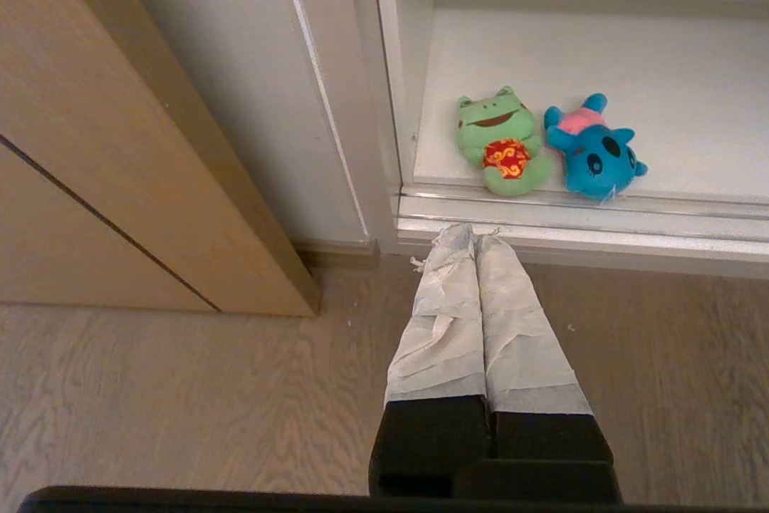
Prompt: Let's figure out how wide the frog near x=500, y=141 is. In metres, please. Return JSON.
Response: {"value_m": 0.122}

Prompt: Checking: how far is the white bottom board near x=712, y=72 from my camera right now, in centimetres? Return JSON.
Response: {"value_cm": 86.6}

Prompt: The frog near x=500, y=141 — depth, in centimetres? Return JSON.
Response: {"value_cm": 72.0}

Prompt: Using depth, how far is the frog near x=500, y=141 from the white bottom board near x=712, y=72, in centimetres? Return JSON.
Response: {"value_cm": 48.1}

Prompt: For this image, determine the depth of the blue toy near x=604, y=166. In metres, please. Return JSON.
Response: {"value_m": 0.679}

